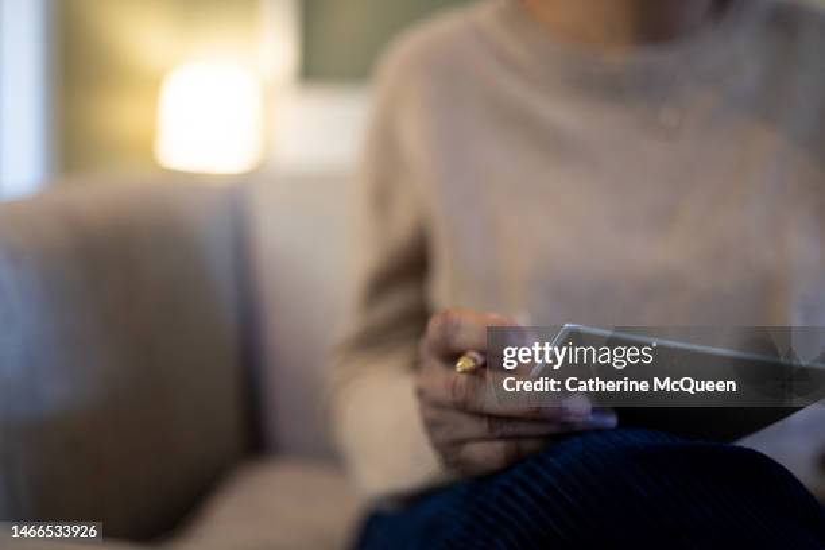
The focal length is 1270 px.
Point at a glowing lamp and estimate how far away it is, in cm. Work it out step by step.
Location: (209, 119)
Endpoints: (202, 171), (217, 64)
Apparent size = √((217 - 202)² + (171 - 64)²) = 108 px
True size ≈ 22.0 cm
Distance = focal length × true size / apparent size = 1270 × 22.0 / 108 = 258.7 cm
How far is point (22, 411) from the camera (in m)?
1.006
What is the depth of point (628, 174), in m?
1.026
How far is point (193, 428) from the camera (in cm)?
128.4
